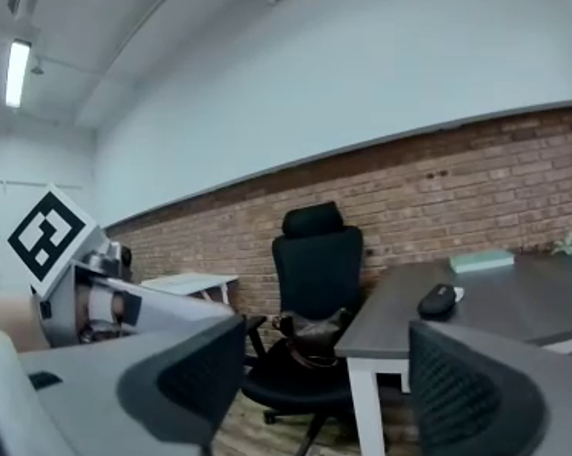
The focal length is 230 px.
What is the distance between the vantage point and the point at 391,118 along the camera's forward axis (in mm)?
977

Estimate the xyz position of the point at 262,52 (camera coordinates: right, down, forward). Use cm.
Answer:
(-20.8, -123.0, 138.9)

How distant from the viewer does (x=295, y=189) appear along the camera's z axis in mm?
1433

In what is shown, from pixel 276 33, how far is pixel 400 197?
56.14 inches

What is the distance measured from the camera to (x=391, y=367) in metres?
0.425

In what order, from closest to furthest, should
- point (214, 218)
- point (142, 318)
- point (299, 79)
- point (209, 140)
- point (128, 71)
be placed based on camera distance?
point (142, 318), point (299, 79), point (209, 140), point (214, 218), point (128, 71)

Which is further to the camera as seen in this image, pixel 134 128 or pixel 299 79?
pixel 134 128

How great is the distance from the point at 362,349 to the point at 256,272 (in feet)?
4.054

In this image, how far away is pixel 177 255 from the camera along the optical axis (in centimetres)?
215.1

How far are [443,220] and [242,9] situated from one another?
224.4 cm

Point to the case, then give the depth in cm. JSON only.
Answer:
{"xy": [440, 301], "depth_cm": 46.2}

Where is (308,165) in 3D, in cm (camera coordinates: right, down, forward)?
(13.2, -38.6, 137.7)

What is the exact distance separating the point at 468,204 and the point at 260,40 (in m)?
1.750

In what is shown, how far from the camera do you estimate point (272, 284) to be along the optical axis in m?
1.563

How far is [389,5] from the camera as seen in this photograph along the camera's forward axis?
2.976ft

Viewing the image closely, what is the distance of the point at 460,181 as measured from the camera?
92.9 centimetres

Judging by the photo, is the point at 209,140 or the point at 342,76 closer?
the point at 342,76

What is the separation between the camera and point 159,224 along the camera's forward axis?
2.318 m
